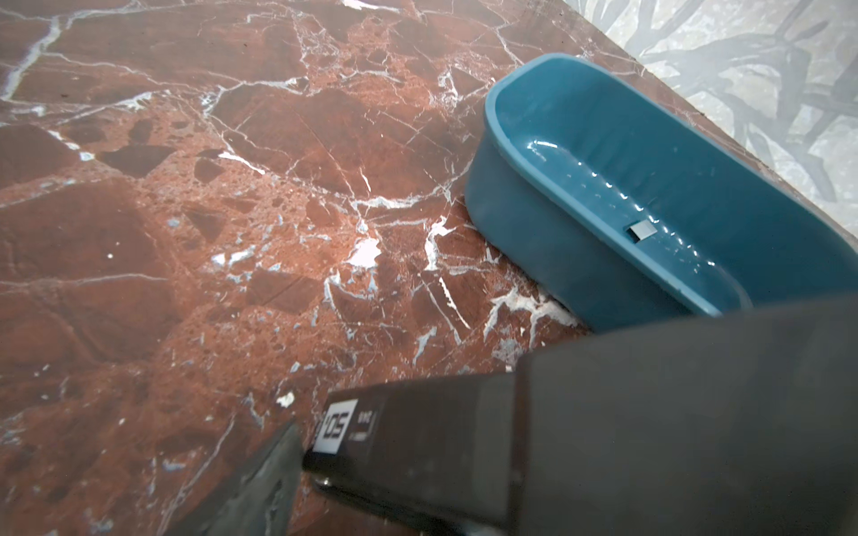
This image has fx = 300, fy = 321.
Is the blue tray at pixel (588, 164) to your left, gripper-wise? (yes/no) no
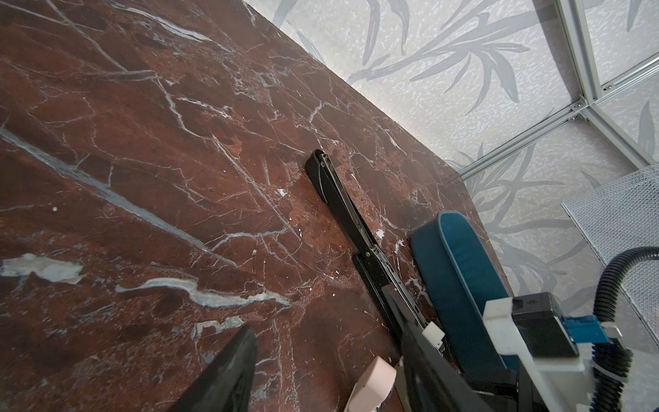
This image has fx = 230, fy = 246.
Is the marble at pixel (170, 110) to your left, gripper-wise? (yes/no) yes
